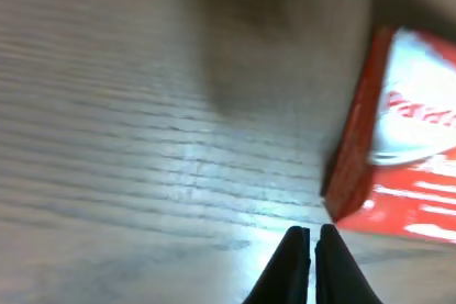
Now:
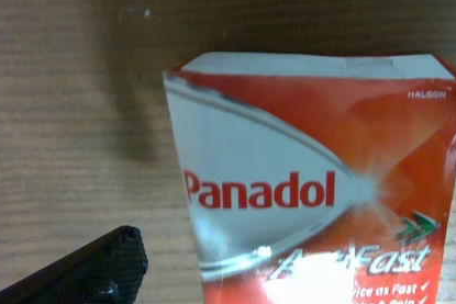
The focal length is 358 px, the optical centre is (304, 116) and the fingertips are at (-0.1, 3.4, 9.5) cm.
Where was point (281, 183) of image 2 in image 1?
[445, 111]
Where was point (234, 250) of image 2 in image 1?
[403, 147]
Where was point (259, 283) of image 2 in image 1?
[410, 171]
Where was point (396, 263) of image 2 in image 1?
out of view
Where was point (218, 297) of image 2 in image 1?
[382, 177]
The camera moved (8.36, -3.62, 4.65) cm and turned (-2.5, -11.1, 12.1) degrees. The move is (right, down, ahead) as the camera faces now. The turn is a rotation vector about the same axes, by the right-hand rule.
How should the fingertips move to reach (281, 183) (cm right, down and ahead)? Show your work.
Same point in image 1: (445, 111)
Lens distortion: small
Corrected for the turn = (445, 111) rotated by (2.5, 11.1, -12.1) degrees = (527, 54)
Shift in x = 527 − 281 = 246 px
Pixels from centre = 527 − 304 = 223 px
Depth = (focal length × move right − pixels from centre × move ahead) ÷ shift = (358 × 8.36 − 223 × 4.65) ÷ 246 = (2992.88 − 1036.95) ÷ 246 = 1955.93 ÷ 246 = 8.0 cm
Right of the camera = (x − centre x) × depth ÷ focal length = (281 − 304) × 8.0 ÷ 358 = -0.5 cm
Down from the camera = (y − centre y) × depth ÷ focal length = (183 − 116) × 8.0 ÷ 358 = 1.5 cm
Offset = (right, down, depth) − fingertips = (-0.5, 1.5, 8.0) − (-0.1, 3.4, 9.5) = (-0.4, -1.9, -1.5) cm
Would closing now pinch that exact spot? no
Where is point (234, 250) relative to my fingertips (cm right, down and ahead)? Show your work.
Same point in image 1: (403, 147)
Lens distortion: small
Corrected for the turn = (403, 147) rotated by (2.5, 11.1, -12.1) degrees = (485, 102)
Shift in x = 485 − 234 = 251 px
Pixels from centre = 485 − 304 = 181 px
Depth = (focal length × move right − pixels from centre × move ahead) ÷ shift = (358 × 8.36 − 181 × 4.65) ÷ 251 = (2992.88 − 841.65) ÷ 251 = 2151.23 ÷ 251 = 8.6 cm
Right of the camera = (x − centre x) × depth ÷ focal length = (234 − 304) × 8.6 ÷ 358 = -1.7 cm
Down from the camera = (y − centre y) × depth ÷ focal length = (250 − 116) × 8.6 ÷ 358 = 3.2 cm
Offset = (right, down, depth) − fingertips = (-1.7, 3.2, 8.6) − (-0.1, 3.4, 9.5) = (-1.6, -0.2, -0.9) cm
Would closing now pinch that exact spot? yes
